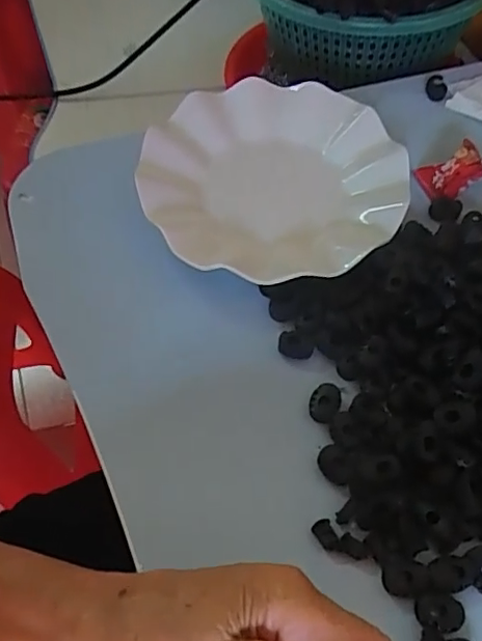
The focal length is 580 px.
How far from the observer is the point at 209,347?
37.9 centimetres

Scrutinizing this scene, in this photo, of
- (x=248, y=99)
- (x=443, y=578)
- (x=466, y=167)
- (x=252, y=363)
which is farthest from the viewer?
(x=248, y=99)

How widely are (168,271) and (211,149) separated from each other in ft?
0.431

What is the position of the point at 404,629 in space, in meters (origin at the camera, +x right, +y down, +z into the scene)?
(0.078, 0.146, 0.264)

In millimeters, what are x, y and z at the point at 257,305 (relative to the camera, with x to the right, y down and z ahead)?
(10, -9, 364)

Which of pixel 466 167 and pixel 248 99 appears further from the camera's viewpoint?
pixel 248 99

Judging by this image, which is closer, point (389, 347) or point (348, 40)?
point (389, 347)

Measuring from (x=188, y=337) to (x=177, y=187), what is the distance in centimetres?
10.9

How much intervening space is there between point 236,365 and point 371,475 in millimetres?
116

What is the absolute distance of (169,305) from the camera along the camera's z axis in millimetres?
392

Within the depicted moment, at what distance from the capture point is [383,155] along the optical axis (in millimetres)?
412

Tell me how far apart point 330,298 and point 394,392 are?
7.1 cm

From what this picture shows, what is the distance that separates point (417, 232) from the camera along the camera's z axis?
38.8 centimetres

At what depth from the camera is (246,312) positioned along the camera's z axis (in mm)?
366

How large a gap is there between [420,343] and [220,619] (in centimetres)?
18.8

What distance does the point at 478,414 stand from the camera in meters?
0.291

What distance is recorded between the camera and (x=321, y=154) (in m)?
0.432

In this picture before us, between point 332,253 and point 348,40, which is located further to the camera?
point 348,40

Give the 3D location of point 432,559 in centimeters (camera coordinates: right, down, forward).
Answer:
(9.4, 11.8, 27.5)

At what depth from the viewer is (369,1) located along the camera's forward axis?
461 mm

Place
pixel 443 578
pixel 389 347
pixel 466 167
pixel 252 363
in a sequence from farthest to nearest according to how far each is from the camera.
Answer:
pixel 466 167 → pixel 252 363 → pixel 389 347 → pixel 443 578

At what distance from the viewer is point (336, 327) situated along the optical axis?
345mm

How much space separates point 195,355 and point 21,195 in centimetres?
17.9
